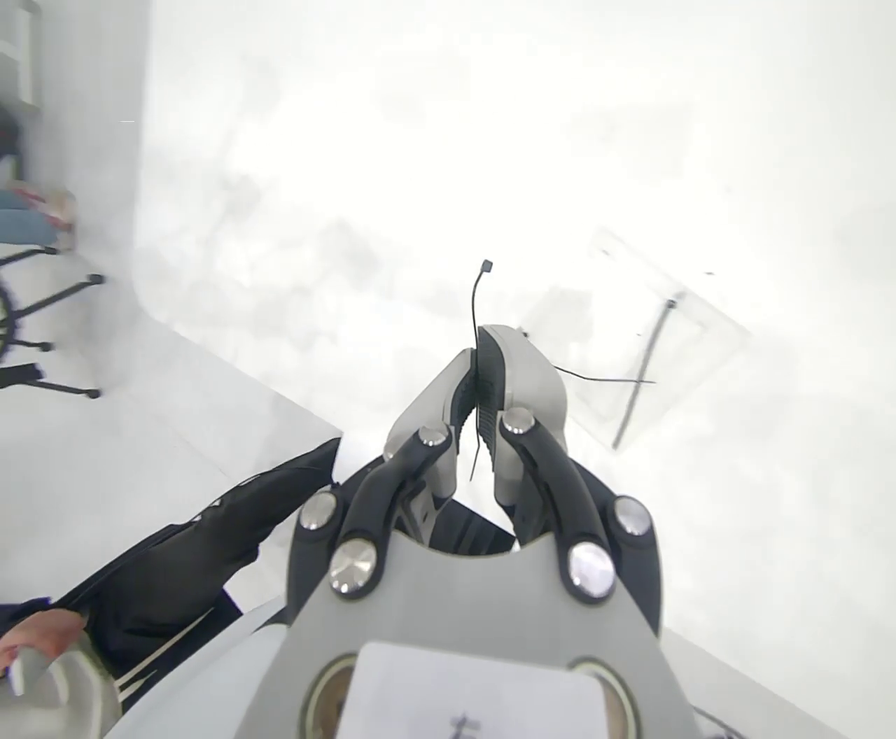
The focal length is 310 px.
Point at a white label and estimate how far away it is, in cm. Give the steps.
Location: (406, 691)
Opposite edges: (349, 690), (602, 690)
Size in pixels = 602 − 349 = 253 px
Actual size ≈ 3.6 cm
Distance from the camera = focal length × actual size ÷ size in pixels = 310 × 3.6 ÷ 253 = 4.4 cm
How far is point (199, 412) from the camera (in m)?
1.487
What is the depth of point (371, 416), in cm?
28.1
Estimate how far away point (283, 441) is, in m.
1.320
